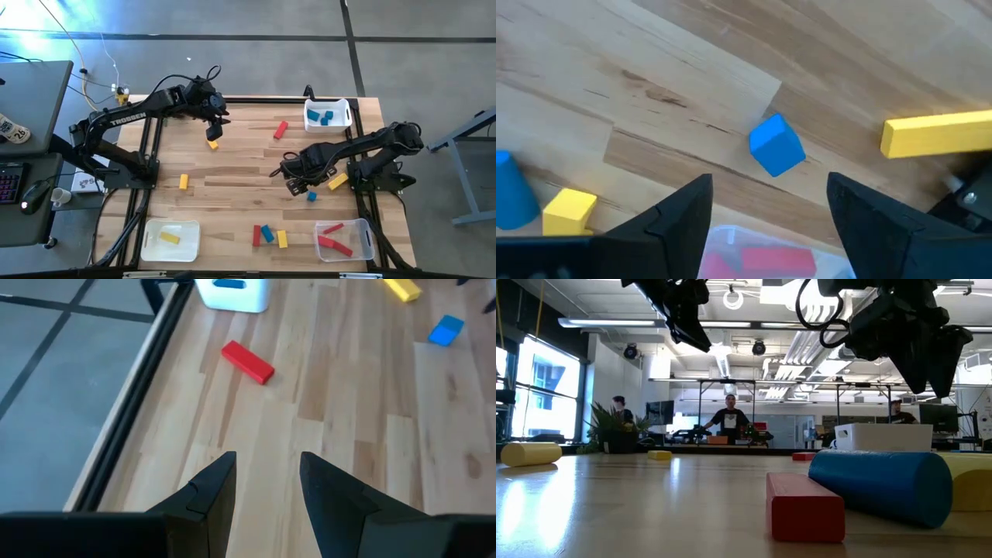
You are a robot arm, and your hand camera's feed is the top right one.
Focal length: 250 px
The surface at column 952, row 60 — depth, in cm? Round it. The depth is 18 centimetres.
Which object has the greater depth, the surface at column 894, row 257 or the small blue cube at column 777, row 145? The small blue cube at column 777, row 145, I'd say.
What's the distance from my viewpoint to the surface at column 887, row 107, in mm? Looks like 199 millimetres.
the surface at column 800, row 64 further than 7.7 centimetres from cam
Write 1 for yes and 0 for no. 1
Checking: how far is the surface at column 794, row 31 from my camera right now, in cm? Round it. Estimated at 17 centimetres.
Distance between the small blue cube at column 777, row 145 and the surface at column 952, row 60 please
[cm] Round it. It comes to 14 centimetres.
